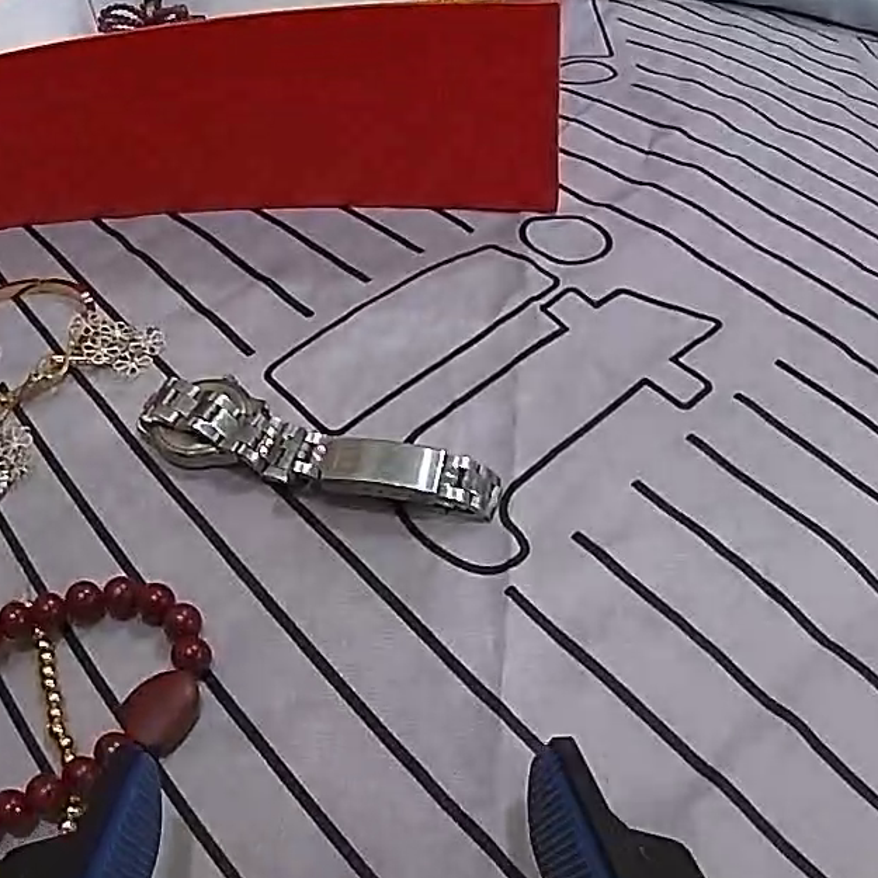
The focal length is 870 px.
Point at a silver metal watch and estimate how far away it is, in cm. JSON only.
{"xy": [194, 422], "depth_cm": 19.3}
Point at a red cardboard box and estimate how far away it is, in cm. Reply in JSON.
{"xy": [326, 84], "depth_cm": 21.0}
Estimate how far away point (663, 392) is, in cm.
18.9
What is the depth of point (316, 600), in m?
0.172
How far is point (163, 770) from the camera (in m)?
0.155
